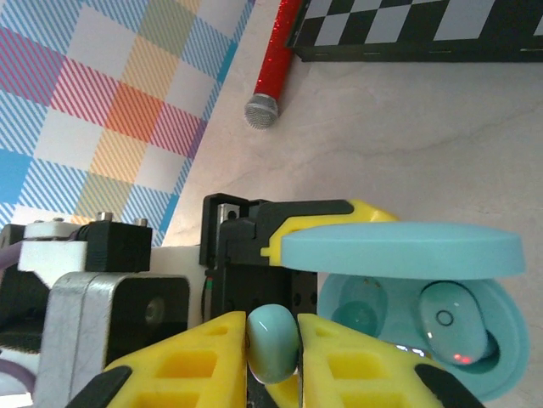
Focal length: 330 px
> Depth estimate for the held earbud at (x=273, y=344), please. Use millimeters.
Around 77 mm.
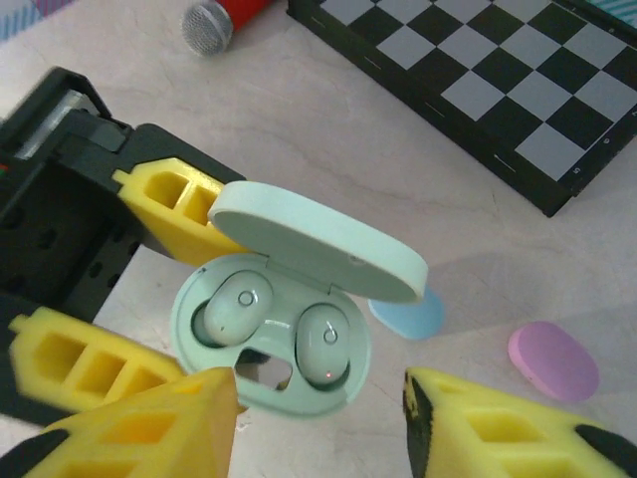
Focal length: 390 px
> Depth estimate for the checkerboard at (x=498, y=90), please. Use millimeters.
Around 341 mm.
